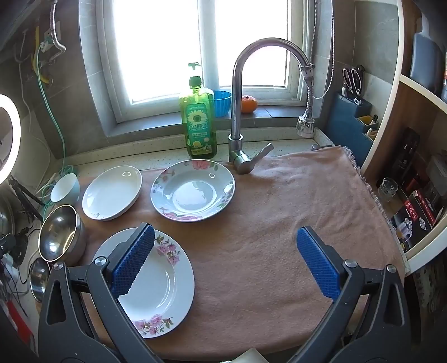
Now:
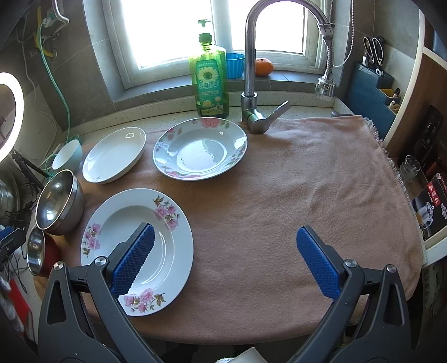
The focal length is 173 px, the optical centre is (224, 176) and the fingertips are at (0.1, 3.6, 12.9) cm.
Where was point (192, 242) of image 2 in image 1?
[193, 274]
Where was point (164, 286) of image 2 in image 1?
[171, 311]
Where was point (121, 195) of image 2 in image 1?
[124, 233]
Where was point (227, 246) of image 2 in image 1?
[222, 276]
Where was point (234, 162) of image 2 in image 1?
[224, 204]
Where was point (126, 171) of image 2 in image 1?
[126, 210]
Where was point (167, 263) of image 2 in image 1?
[171, 292]
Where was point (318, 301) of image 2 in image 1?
[305, 316]
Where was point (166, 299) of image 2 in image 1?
[174, 322]
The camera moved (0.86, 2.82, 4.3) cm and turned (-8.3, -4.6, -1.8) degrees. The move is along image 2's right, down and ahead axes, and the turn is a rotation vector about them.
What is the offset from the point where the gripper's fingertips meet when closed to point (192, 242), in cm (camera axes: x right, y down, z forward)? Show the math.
In image 1: (193, 274)
Lens distortion: too large to triangulate
Estimated depth: about 21.0 cm
Right of the camera: about -4.1 cm
Down from the camera: about 8.6 cm
Offset = (right, down, depth) - fingertips = (-4.1, 8.6, 21.0) - (0.1, 3.6, 12.9) = (-4.2, 5.0, 8.1) cm
Is that point where the fingertips would close? no
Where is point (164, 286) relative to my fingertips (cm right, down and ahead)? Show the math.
In image 1: (171, 311)
Lens distortion: too large to triangulate
Estimated depth: about 17.7 cm
Right of the camera: about -7.6 cm
Down from the camera: about 14.0 cm
Offset = (right, down, depth) - fingertips = (-7.6, 14.0, 17.7) - (0.1, 3.6, 12.9) = (-7.7, 10.4, 4.8) cm
Is that point where the fingertips would close? no
